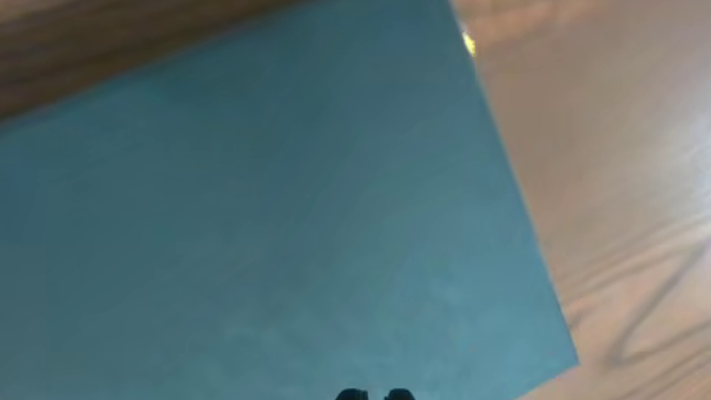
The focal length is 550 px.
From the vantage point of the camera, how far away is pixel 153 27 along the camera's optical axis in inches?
10.02

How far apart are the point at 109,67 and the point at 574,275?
287 millimetres

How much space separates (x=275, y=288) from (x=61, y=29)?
0.15m

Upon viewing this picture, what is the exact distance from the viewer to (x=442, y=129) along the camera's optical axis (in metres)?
0.21

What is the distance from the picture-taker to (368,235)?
20.8 centimetres

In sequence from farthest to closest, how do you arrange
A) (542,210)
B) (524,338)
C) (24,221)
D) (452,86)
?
(542,210), (524,338), (452,86), (24,221)

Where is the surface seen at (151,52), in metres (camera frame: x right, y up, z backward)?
(-0.094, 0.068, -0.256)

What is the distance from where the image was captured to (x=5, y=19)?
23.9 cm

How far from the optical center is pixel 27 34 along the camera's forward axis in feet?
0.79

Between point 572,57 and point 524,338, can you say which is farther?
point 572,57

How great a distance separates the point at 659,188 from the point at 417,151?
0.730ft

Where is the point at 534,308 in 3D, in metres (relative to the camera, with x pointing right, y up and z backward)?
(0.079, -0.048, -0.234)

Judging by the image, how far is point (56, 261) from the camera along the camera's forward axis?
182mm

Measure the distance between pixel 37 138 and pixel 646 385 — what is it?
396 mm

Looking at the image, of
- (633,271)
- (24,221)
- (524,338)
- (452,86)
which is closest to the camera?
(24,221)

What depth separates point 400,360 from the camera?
0.22 meters

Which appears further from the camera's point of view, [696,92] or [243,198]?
[696,92]

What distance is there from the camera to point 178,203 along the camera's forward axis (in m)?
0.19

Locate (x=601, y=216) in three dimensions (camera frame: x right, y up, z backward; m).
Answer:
(0.155, -0.011, -0.337)

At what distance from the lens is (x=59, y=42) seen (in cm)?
24.6

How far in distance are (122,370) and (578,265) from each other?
0.881 ft

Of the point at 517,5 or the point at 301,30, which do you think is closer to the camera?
the point at 301,30

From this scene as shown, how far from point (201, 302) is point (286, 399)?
2.06 inches
